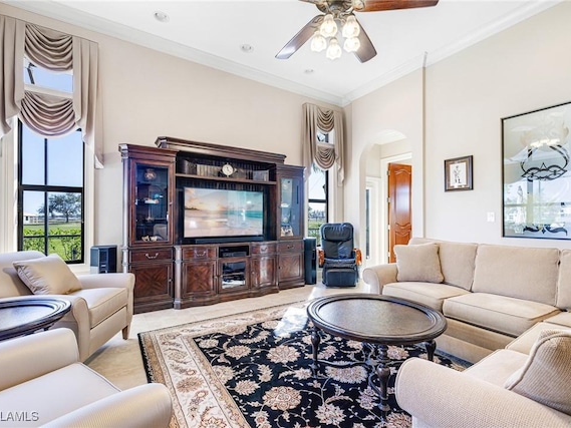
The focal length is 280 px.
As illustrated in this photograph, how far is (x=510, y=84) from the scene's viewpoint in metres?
3.34

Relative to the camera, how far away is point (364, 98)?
5.29 m

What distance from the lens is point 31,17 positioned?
3.23 meters

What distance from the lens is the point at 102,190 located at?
3.61 metres

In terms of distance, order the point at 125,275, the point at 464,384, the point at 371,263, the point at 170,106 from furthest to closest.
the point at 371,263
the point at 170,106
the point at 125,275
the point at 464,384

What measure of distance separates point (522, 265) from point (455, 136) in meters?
2.12

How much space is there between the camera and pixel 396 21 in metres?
3.41

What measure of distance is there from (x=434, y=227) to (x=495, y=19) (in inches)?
105

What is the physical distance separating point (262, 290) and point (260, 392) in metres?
2.41

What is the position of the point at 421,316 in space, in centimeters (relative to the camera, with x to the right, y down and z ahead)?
(99, 74, 203)

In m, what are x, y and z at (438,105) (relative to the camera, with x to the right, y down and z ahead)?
(2.24, -1.59, 4.13)

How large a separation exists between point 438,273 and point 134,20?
183 inches

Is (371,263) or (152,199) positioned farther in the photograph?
(371,263)

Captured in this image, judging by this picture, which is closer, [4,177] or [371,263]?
[4,177]

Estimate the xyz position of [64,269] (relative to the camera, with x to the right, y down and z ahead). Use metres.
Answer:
(-1.93, 0.48, 2.51)

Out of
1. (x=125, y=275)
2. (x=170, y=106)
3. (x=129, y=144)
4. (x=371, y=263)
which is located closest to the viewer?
(x=125, y=275)

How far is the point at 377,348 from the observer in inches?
90.9

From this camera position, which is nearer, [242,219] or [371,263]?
[242,219]

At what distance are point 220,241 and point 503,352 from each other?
3433mm

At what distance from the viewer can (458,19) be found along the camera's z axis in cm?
338

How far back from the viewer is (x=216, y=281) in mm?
3901

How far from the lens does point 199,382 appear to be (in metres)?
2.00

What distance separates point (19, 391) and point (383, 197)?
6428 millimetres
